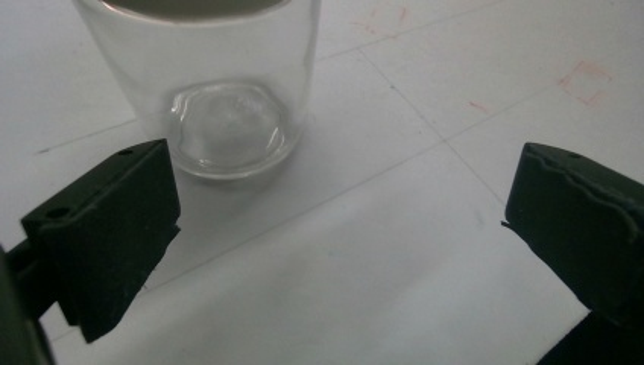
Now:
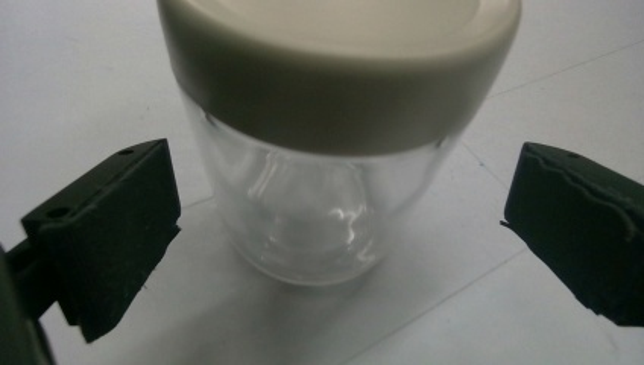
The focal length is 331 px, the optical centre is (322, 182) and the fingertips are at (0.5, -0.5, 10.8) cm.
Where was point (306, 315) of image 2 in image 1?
[230, 202]
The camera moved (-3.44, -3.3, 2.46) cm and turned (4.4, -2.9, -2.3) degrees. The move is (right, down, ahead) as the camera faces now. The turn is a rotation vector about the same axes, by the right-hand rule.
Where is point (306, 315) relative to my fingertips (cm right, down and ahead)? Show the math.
Same point in image 1: (230, 202)
Lens distortion: small
With the camera's turn undone = (230, 202) rotated by (-4.4, 2.9, 2.3) degrees = (246, 224)
Parallax in y = 224 − 315 = -91 px
Pixels from centre = 224 − 182 = 42 px
Depth = (focal length × move down − pixels from centre × move ahead) / parallax = (331 × (-3.3) − 42 × 2.46) / (-91) = (-1092.3 − 103.32) / (-91) = -1195.62 / (-91) = 13.1 cm
Right of the camera = (x − centre x) × depth / focal length = (306 − 322) × 13.1 / 331 = -0.6 cm
Down from the camera = (y − centre y) × depth / focal length = (315 − 182) × 13.1 / 331 = 5.3 cm
From the fingertips = (right, down, depth) − fingertips = (-0.6, 5.3, 13.1) − (0.5, -0.5, 10.8) = (-1.1, 5.8, 2.3) cm
Would the fingertips close on that exact spot? no
